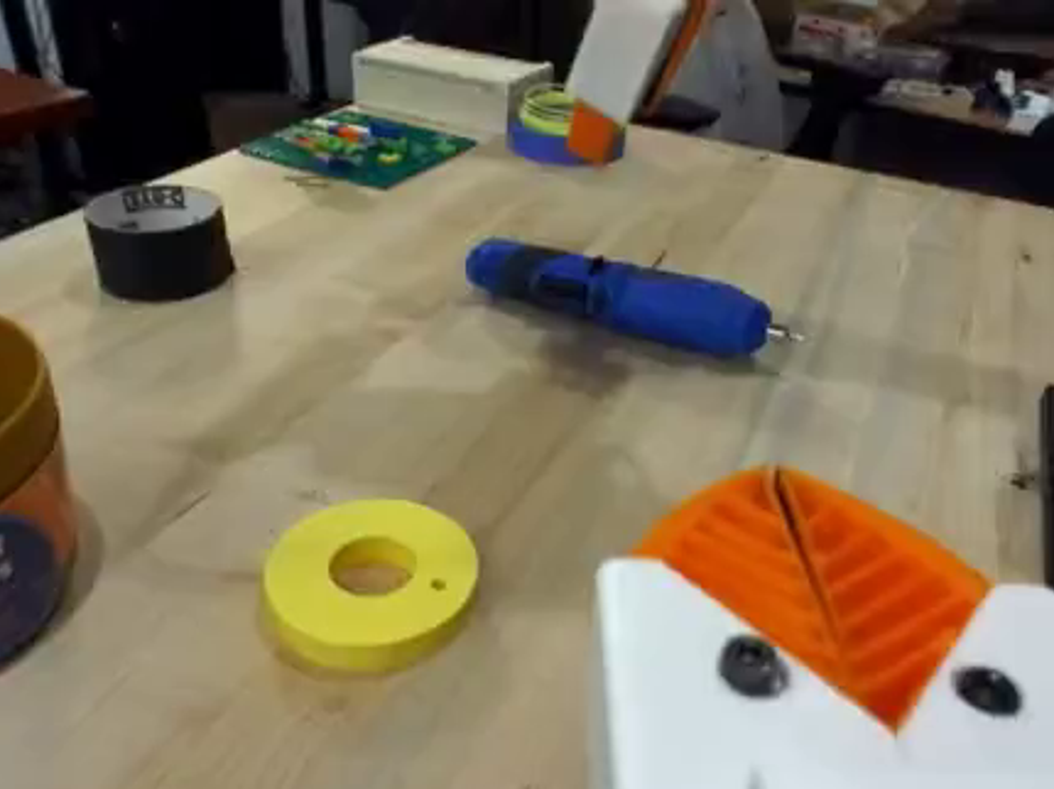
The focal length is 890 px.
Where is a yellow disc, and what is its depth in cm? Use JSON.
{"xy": [354, 633], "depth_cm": 34.5}
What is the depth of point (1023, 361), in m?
0.60
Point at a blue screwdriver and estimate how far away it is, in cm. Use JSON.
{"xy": [680, 309], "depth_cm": 55.3}
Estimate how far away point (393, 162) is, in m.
0.81
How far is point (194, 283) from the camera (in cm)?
58.3
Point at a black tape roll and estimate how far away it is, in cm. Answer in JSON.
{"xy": [158, 224], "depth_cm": 57.2}
